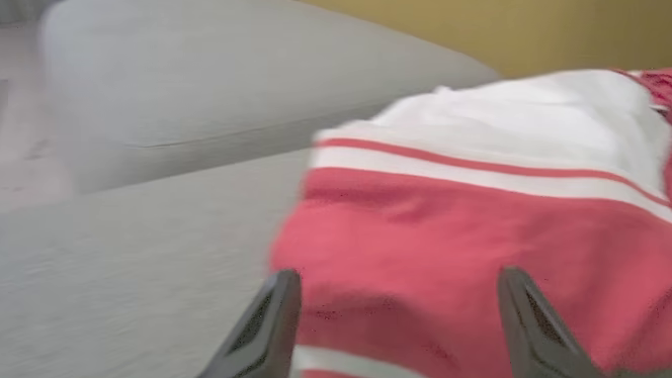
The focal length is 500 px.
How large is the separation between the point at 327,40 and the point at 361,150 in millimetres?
636

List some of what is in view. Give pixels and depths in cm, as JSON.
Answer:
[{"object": "garment", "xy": [518, 233], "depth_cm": 14.2}]

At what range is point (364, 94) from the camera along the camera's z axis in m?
0.610

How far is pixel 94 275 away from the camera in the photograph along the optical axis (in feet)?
0.762

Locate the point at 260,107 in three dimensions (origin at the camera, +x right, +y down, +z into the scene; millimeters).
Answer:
(-80, -87, 562)

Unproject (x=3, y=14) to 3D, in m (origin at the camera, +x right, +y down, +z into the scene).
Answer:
(-1.848, -0.968, 3.060)

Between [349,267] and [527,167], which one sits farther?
[527,167]

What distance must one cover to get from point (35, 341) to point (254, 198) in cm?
13.1

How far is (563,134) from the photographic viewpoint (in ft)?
0.606

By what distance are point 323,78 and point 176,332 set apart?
473 mm

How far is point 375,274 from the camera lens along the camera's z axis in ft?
0.418

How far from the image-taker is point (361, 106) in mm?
599

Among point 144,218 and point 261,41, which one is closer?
point 144,218

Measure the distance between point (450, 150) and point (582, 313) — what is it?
6.7 centimetres

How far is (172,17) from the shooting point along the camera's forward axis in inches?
36.43

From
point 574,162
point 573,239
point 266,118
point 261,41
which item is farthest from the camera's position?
point 261,41

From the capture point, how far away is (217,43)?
73.6cm

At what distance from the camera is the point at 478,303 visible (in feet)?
0.408
